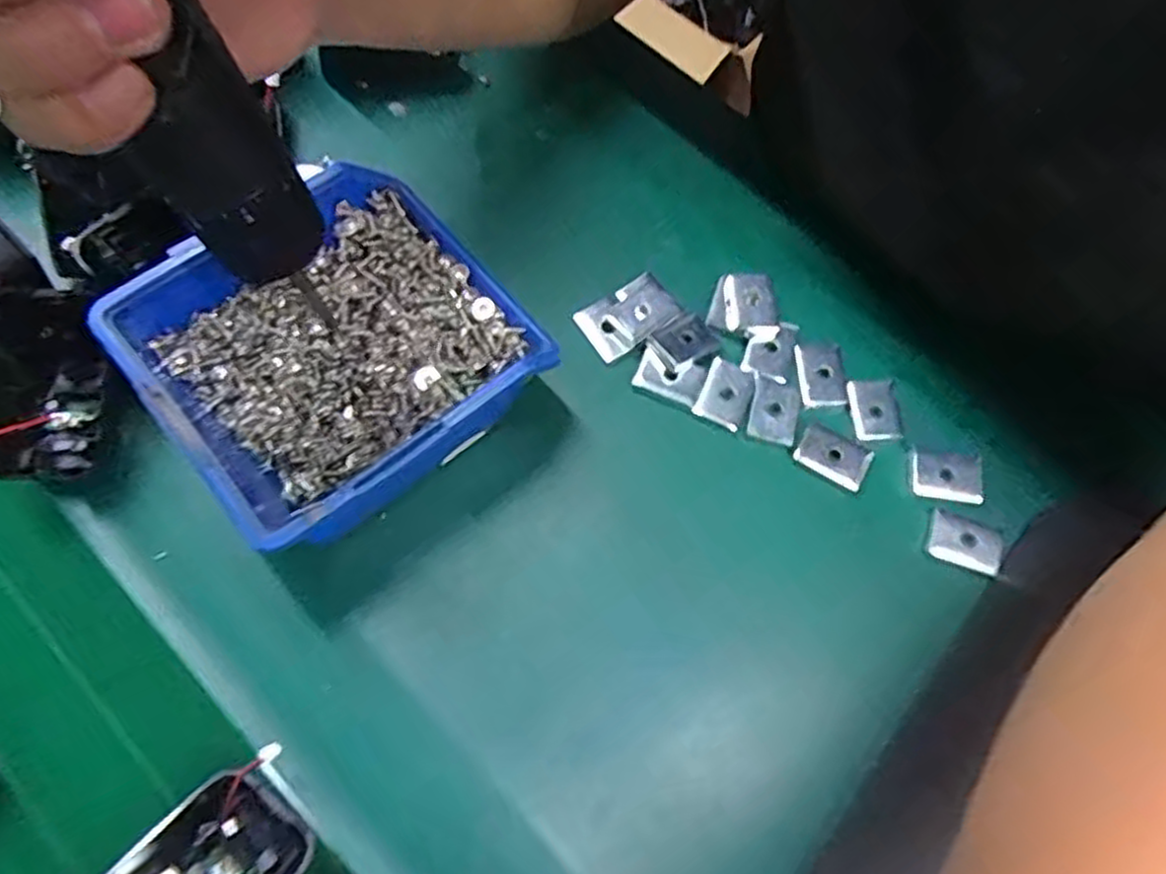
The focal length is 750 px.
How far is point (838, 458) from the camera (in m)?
0.308
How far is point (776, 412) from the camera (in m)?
0.312
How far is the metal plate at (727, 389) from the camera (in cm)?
31.6
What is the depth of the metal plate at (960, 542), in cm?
29.7
